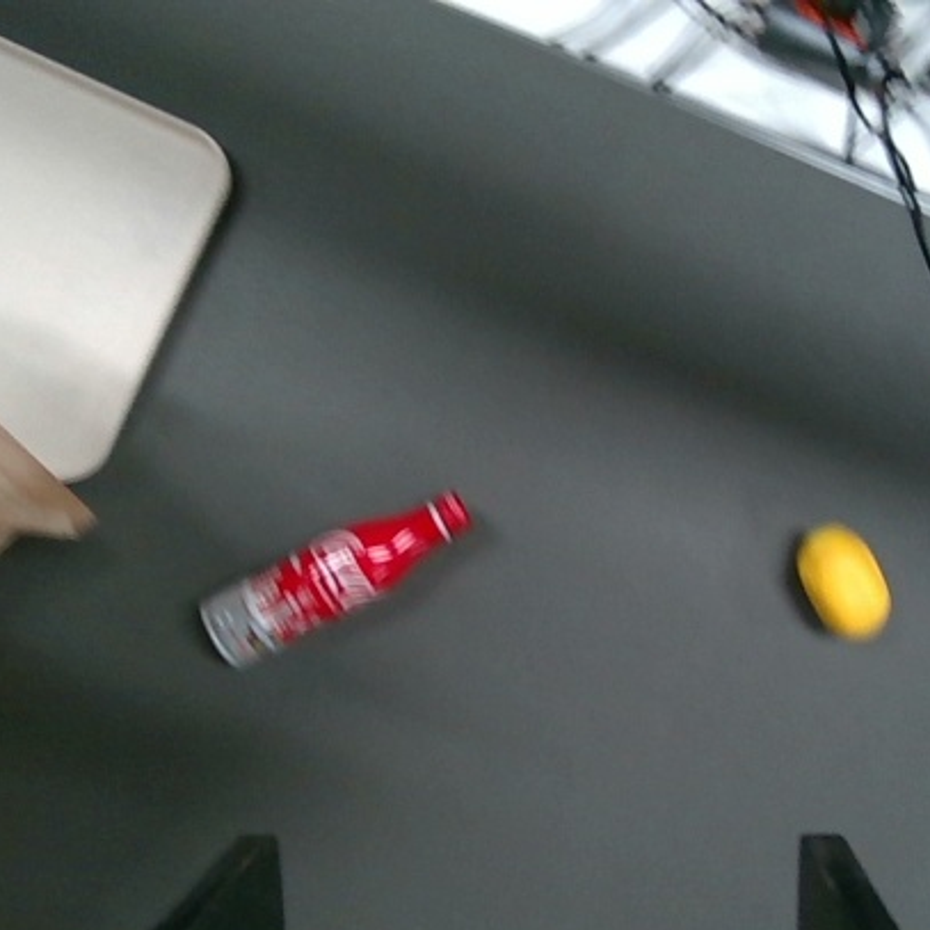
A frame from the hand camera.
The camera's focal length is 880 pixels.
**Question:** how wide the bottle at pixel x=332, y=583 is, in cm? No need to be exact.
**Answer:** 5 centimetres

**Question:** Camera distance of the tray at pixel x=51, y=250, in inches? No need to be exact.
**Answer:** 24 inches

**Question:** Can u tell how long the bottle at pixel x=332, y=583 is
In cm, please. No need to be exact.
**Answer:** 19 centimetres

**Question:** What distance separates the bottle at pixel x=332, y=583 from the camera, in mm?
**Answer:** 592 millimetres

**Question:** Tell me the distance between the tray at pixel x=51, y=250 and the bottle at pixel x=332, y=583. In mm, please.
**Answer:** 318 millimetres

